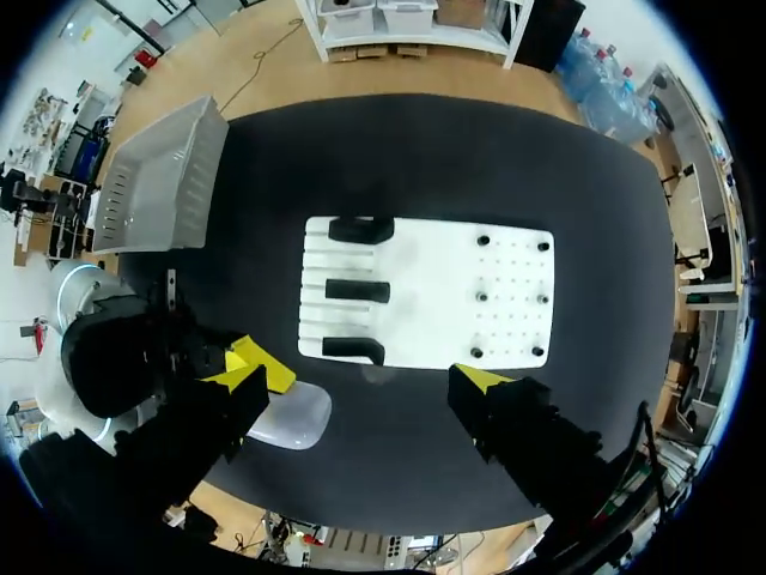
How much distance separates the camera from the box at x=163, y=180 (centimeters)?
Around 34.0 cm.
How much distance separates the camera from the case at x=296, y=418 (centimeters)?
Around 10.6 cm.
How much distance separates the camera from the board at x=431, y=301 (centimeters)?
Around 26.0 cm.
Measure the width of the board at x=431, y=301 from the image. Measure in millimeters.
Around 161 mm.
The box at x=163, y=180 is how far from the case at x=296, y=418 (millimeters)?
Around 500 mm.
